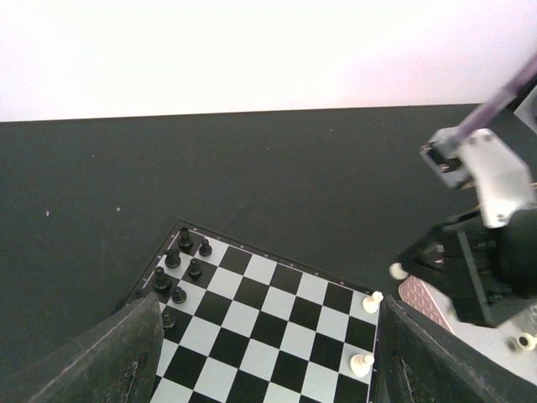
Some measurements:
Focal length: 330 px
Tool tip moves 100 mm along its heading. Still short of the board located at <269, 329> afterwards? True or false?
True.
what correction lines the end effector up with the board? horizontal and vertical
Left 4 mm, then down 198 mm.
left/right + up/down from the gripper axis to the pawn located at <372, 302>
Right 112 mm, then down 190 mm.
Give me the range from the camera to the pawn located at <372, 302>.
371 mm.
